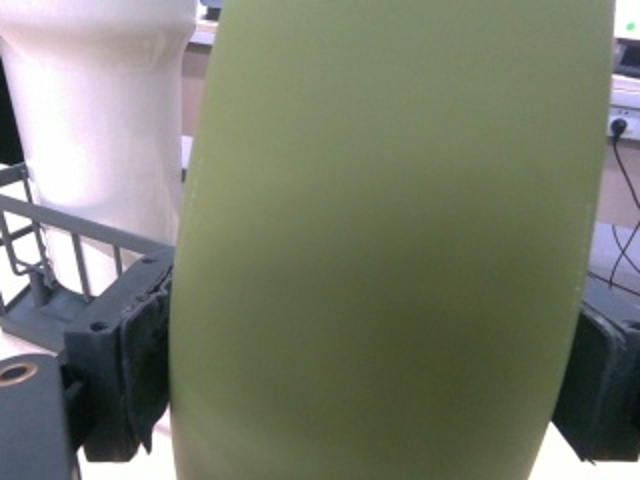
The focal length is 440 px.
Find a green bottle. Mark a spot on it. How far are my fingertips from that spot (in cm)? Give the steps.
Where the fingertips would meet: at (337, 265), depth ≈ 11.2 cm
Green bottle: at (391, 231), depth ≈ 5.1 cm
Ahead = object depth − fingertip depth = 5.1 − 11.2 = -6.1 cm
Right of the fingertips ≈ 0.1 cm
Down from the fingertips ≈ -0.8 cm
Straight-line distance = √(ahead² + right² + down²) = √((-6.1)² + 0.1² + (-0.8)²) = 6.2 cm
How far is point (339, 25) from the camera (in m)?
0.049
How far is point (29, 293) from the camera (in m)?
0.288
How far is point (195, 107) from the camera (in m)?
1.701
